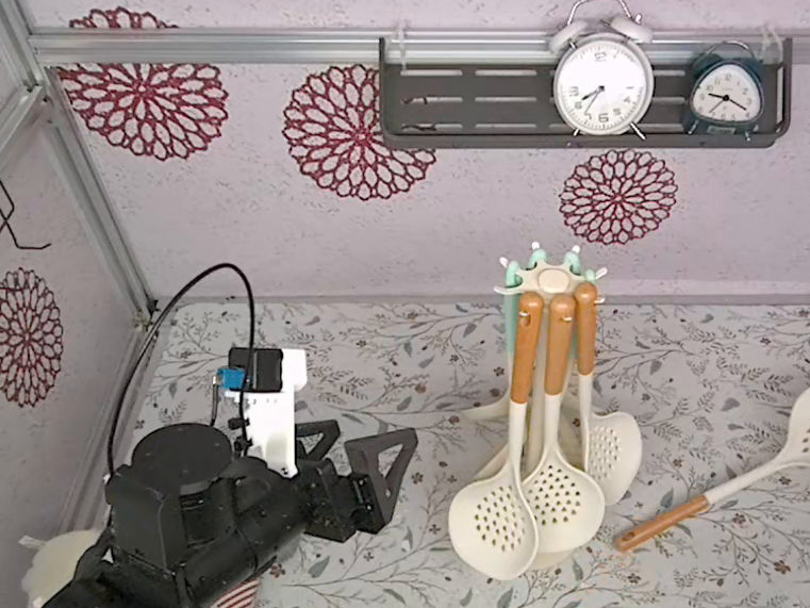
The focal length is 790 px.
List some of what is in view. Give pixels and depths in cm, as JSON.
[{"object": "white alarm clock", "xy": [605, 78], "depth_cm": 88.9}, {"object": "dark green alarm clock", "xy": [728, 95], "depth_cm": 91.3}]
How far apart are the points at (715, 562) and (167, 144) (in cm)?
89.5
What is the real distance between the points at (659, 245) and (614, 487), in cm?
45.3
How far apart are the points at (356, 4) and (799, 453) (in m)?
0.745
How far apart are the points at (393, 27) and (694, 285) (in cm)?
62.4
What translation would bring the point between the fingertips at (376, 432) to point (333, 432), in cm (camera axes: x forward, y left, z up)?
2.0, 3.9, -0.1
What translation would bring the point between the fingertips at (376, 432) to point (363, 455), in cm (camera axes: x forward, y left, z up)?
-9.8, -0.4, -0.9
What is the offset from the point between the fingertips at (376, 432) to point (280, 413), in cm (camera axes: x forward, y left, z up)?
-9.3, 5.5, 2.0
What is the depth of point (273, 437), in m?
0.558
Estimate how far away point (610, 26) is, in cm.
88.2
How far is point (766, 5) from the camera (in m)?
0.930
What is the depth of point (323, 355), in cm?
118.0
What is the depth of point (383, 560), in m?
0.961
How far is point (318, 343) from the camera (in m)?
1.188
